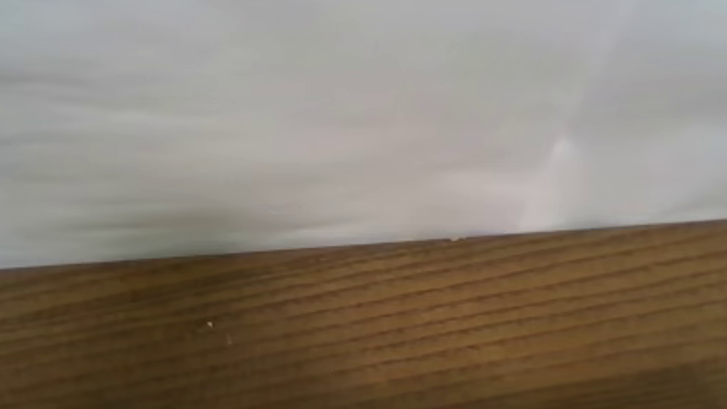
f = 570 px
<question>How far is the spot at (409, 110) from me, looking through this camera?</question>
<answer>The depth is 22.8 centimeters.</answer>
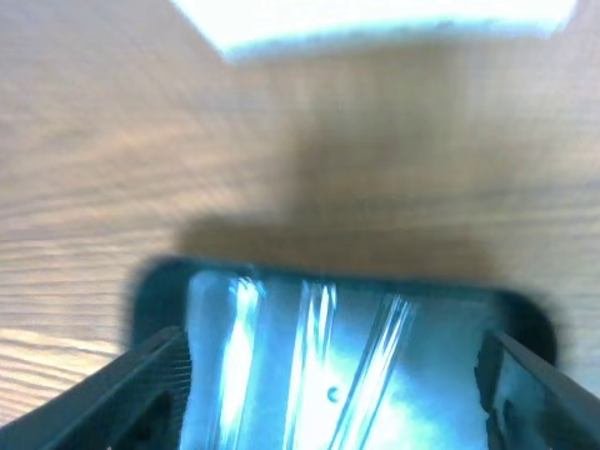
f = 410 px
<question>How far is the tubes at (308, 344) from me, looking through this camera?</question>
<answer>The depth is 20.1 centimeters.</answer>
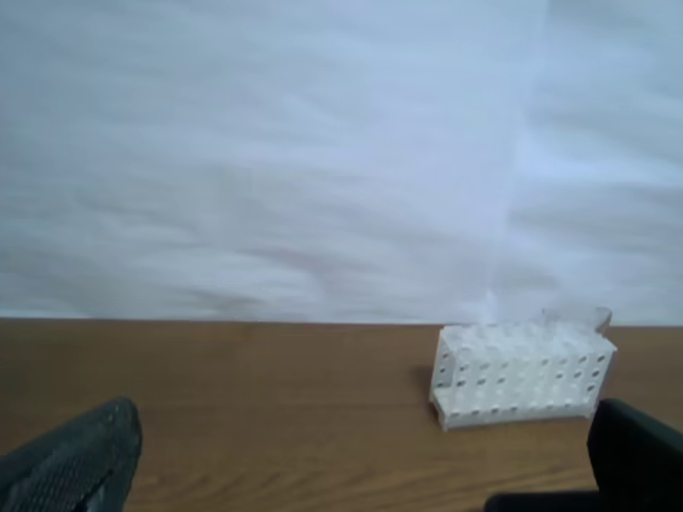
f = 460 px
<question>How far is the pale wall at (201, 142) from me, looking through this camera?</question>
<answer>The depth is 55.9 centimeters.</answer>
